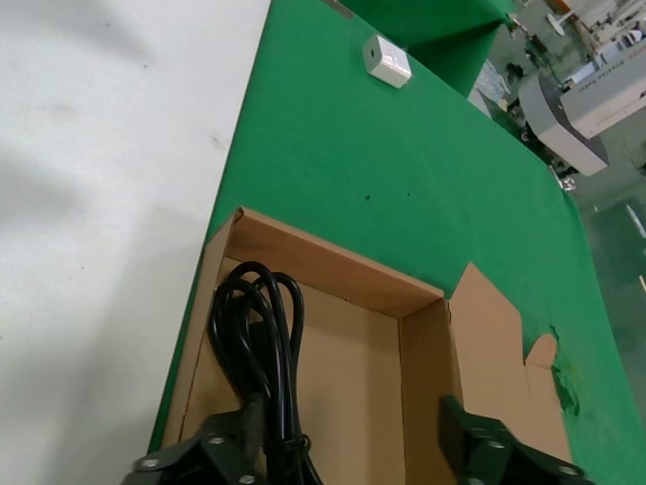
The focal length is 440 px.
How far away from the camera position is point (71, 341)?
0.22m

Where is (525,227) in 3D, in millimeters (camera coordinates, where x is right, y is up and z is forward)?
(279, 20, 599)

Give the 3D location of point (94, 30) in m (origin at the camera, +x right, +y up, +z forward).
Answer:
(-0.166, 0.154, 0.317)

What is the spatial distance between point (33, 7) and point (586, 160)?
3.26 m

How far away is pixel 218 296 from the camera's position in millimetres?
267

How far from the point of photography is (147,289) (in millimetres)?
254

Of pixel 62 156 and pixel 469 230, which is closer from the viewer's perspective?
pixel 62 156

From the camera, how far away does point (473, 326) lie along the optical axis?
339mm

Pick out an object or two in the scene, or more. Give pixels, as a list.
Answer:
- cord (255,326)

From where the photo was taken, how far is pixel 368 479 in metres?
0.28

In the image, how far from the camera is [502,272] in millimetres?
507

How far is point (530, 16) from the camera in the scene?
4439mm

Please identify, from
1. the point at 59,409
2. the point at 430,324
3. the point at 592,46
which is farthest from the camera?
the point at 592,46

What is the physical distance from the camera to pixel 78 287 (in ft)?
0.77

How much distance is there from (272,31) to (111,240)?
296 mm

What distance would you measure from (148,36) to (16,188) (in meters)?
0.17

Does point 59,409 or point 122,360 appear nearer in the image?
point 59,409

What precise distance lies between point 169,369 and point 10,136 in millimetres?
160
